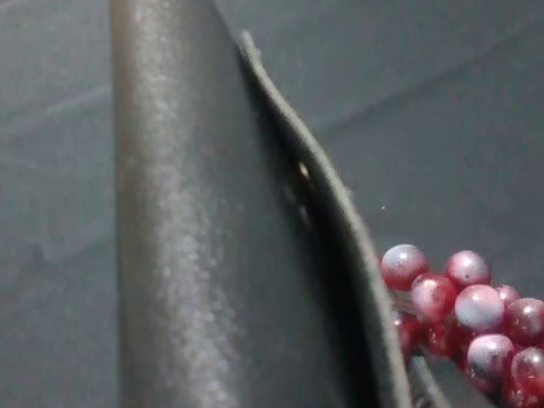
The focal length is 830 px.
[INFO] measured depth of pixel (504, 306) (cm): 33.3
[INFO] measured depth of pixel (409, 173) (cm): 42.8
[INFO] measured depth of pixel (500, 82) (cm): 45.9
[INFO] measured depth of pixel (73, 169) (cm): 45.0
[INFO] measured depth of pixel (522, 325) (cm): 32.4
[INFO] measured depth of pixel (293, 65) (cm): 47.4
